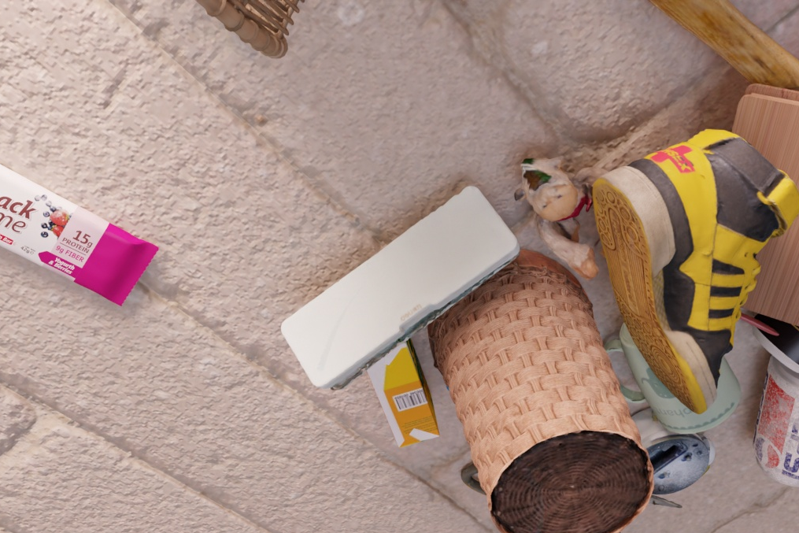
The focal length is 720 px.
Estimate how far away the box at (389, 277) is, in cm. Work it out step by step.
Edge pixels: (299, 363), (499, 215)
Actual size ≈ 20.0 cm
Size in pixels = √((499 − 299)² + (363 − 215)²) = 249 px
Distance from the camera = focal length × actual size / size in pixels = 720 × 20.0 / 249 = 57.8 cm
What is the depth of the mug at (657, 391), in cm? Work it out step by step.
Edge pixels: (605, 348), (741, 396)
Actual size ≈ 13.6 cm
Size in pixels = √((741 − 605)² + (396 − 348)²) = 144 px
Distance from the camera = focal length × actual size / size in pixels = 720 × 13.6 / 144 = 68.0 cm
